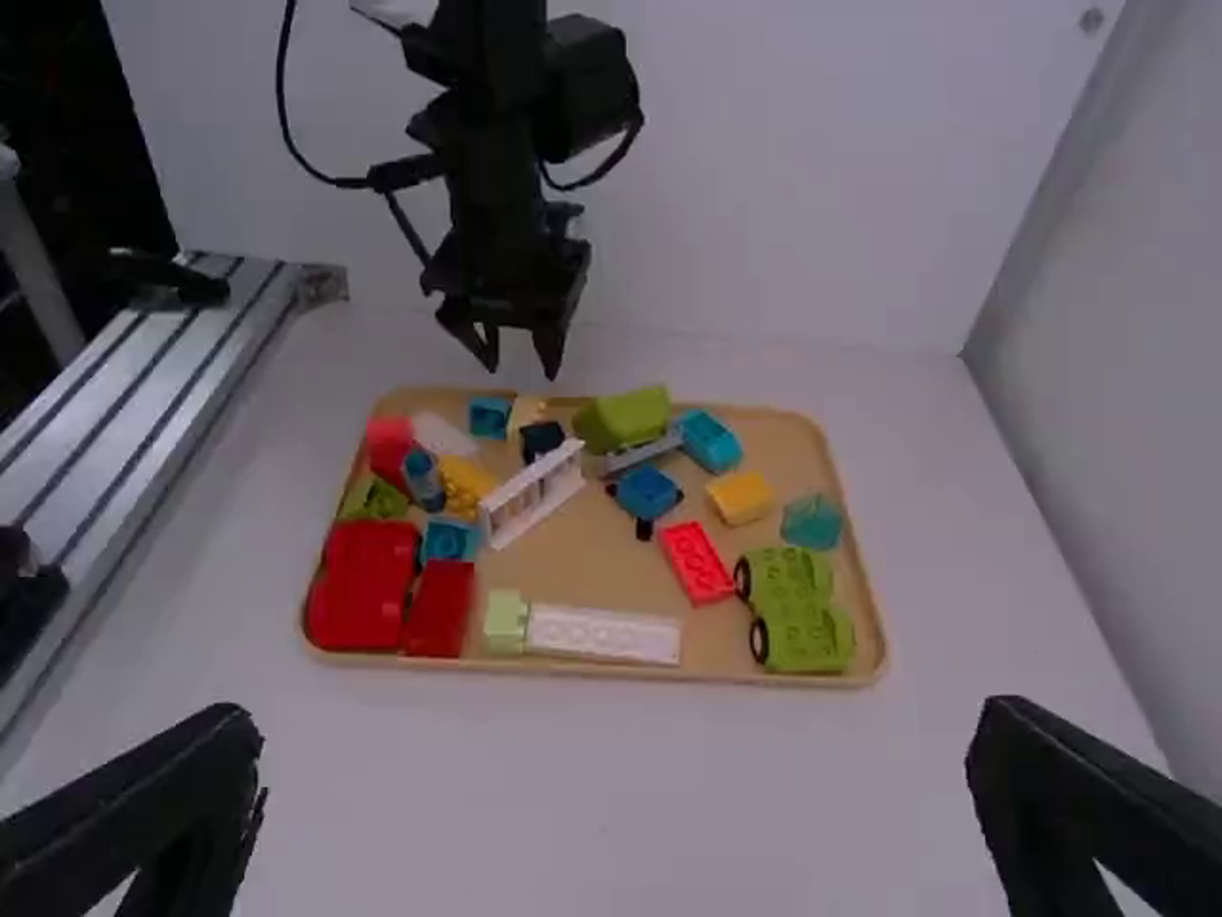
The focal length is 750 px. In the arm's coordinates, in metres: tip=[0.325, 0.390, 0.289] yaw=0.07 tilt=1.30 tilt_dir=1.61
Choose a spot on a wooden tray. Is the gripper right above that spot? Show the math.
Wooden tray: pixel (545, 564)
Where the gripper would land: below the image
Gap right in the image ≈ -0.019 m
Gap up in the image ≈ 0.298 m
Image right, in the arm's axes = (cos(yaw), sin(yaw)) = (cos(0.07), sin(0.07)) = (0.998, 0.070)
Image up, in the arm's axes = (-sin(yaw), cos(yaw)) = (-0.070, 0.998)
Move = gap right × image right + gap up × image up = -0.019 × (0.998, 0.070) + 0.298 × (-0.070, 0.998) = (-0.040, 0.296) m
Goal = tip + move = (0.325, 0.390) + (-0.040, 0.296) = (0.285, 0.686) m
Distance to move = √((-0.040)² + 0.296²) = 0.299 m
Lined up (within 0.02 m)? 0.299 ≥ 0.02, so no
